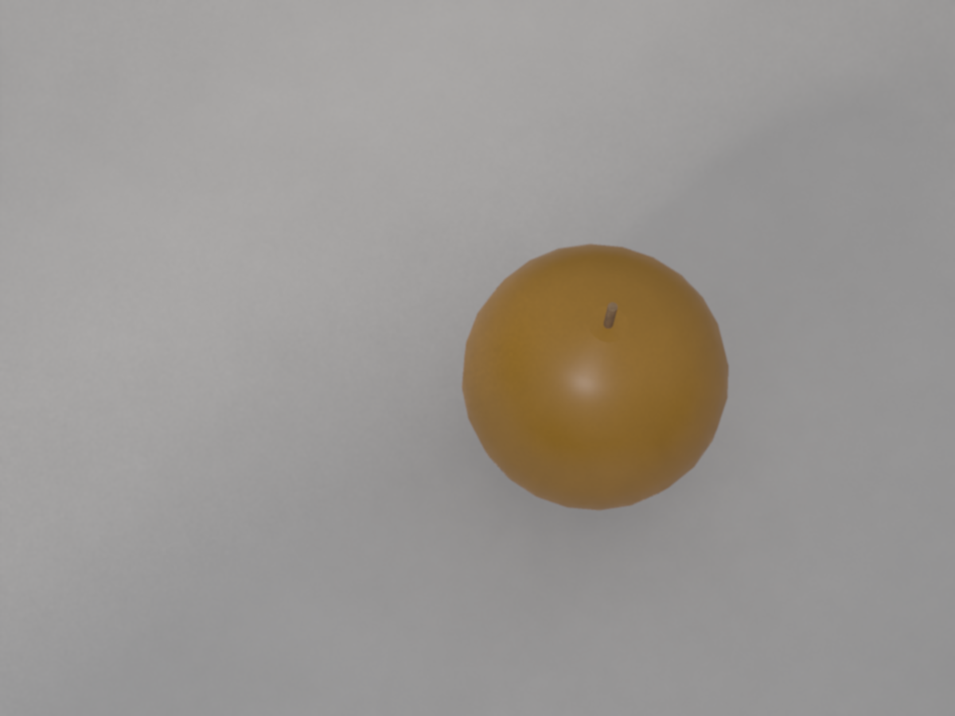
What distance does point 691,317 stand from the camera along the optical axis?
0.611 m

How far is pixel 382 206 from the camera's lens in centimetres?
68.6

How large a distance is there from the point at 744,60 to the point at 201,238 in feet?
0.567

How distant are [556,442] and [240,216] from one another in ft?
0.440

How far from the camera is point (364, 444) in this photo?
0.655 metres

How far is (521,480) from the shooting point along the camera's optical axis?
62.1 centimetres

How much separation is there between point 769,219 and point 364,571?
0.161m

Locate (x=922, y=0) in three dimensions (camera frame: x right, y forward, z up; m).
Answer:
(0.137, 0.727, 0.110)

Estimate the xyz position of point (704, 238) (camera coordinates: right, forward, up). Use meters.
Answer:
(0.066, 0.688, 0.035)

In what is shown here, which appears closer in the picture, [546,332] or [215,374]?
[546,332]

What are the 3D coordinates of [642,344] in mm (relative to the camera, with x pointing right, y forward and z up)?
(42, 601, 3)

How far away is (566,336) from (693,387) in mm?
36

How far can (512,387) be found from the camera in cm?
60.5

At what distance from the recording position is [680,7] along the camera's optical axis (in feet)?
2.364

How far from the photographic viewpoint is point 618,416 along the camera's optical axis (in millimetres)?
598

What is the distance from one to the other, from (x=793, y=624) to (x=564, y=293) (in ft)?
0.374

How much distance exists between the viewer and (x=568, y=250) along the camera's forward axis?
623 millimetres

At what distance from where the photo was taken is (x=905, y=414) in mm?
668

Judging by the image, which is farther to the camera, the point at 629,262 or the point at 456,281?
the point at 456,281

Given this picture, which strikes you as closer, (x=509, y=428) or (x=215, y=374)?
(x=509, y=428)

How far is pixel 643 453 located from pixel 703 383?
0.024 m
